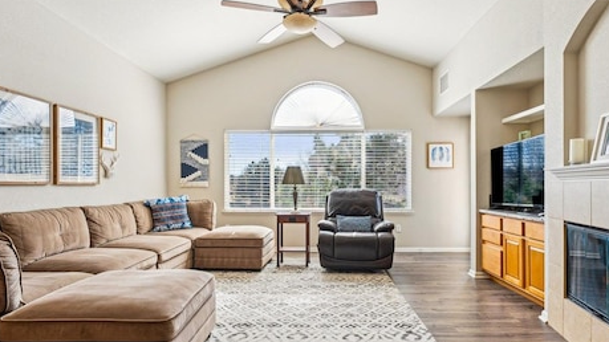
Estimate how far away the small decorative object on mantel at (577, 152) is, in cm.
272.5
